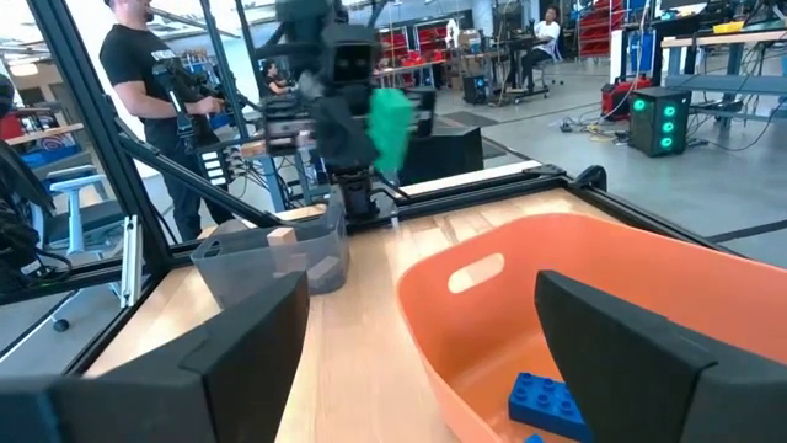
What distance lies between the blue block at pixel 542,406 and the tips of the gripper? [millimeters] 230 mm
Which gripper-frame move puts the fingers right at the orange bin at pixel 719,293? [millimeters] Right: 205 mm / down: 82 mm / forward: 130 mm
